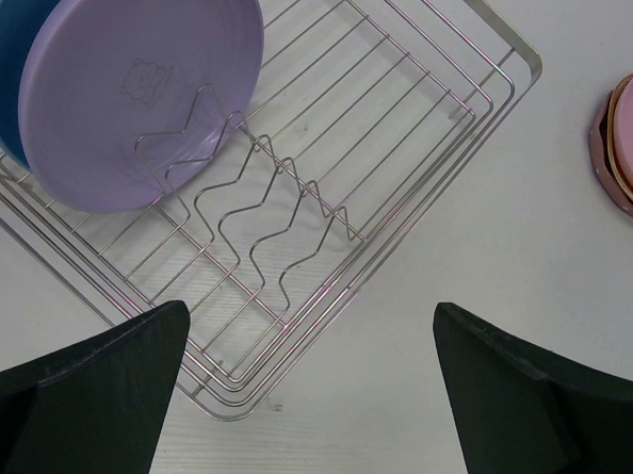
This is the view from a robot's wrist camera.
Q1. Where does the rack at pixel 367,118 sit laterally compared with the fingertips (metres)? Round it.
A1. About 0.05 m to the right, I think.

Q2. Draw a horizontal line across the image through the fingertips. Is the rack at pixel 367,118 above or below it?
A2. The rack at pixel 367,118 appears above the fingertips in the image.

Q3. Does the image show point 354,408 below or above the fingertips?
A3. In the image, point 354,408 is below the fingertips.

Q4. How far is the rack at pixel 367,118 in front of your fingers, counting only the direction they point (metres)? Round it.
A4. 0.31 m ahead.

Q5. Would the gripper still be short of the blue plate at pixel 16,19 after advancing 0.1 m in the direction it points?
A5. yes

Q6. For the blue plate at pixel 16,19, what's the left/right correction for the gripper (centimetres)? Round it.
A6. Maybe 15 cm to the left.

